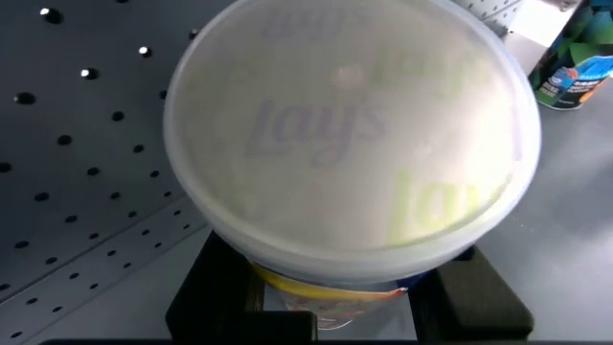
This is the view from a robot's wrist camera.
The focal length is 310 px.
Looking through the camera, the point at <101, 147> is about 18.3 cm away.
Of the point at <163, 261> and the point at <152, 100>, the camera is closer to the point at <152, 100>.
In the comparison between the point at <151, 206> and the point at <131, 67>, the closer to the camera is the point at <131, 67>.
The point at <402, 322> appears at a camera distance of 22.4 cm.
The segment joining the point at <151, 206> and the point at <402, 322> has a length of 20.1 cm.
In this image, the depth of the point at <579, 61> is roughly 30.1 cm.
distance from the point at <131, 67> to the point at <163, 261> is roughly 15.6 cm
